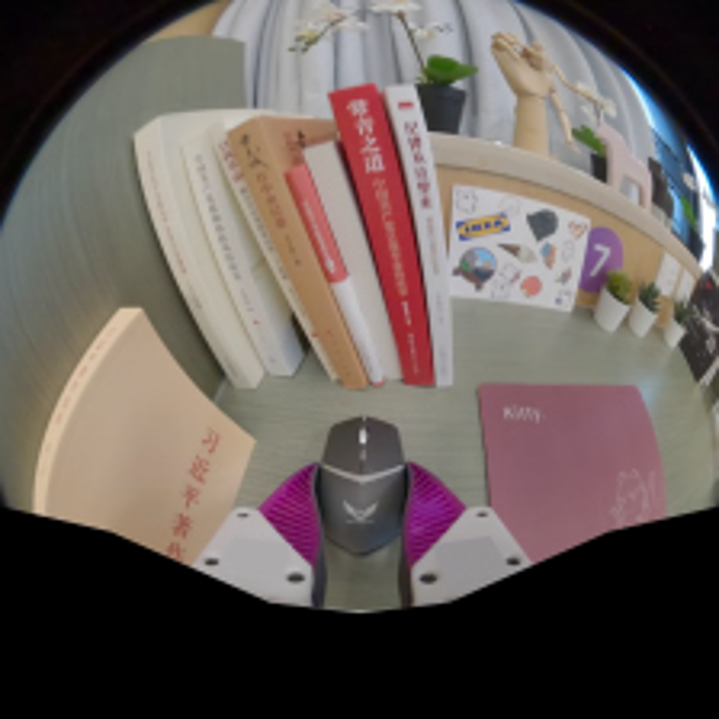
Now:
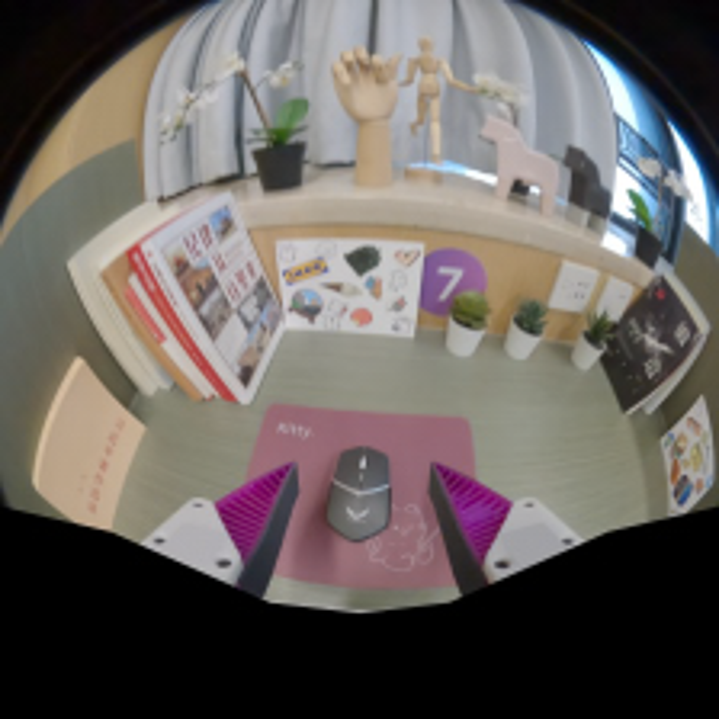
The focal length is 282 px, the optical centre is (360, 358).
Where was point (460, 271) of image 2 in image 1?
[608, 250]
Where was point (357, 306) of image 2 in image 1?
[530, 274]
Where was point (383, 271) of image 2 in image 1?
[558, 239]
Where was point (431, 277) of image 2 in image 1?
[589, 252]
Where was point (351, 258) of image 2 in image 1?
[533, 220]
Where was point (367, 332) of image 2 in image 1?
[533, 303]
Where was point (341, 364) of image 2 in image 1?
[529, 336]
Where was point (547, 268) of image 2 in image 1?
[655, 256]
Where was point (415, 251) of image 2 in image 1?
[583, 225]
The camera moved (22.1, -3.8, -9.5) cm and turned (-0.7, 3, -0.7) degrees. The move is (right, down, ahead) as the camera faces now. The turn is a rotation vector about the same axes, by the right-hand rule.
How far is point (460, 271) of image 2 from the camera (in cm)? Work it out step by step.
Match in image 1: (608, 250)
Lens distortion: too large to triangulate
Depth ≈ 37.8 cm
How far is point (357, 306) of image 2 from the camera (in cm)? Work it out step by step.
Match in image 1: (530, 274)
Lens distortion: too large to triangulate
Depth ≈ 42.5 cm
